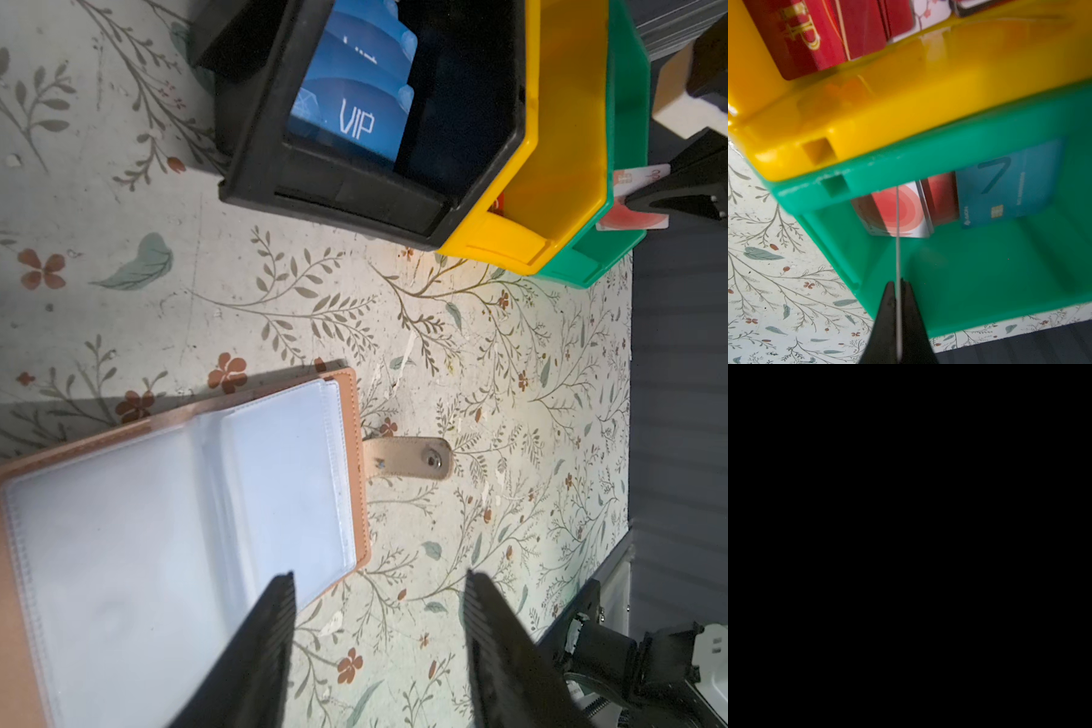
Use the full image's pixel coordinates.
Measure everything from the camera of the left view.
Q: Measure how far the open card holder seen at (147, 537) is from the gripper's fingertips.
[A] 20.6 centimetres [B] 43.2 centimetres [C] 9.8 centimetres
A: C
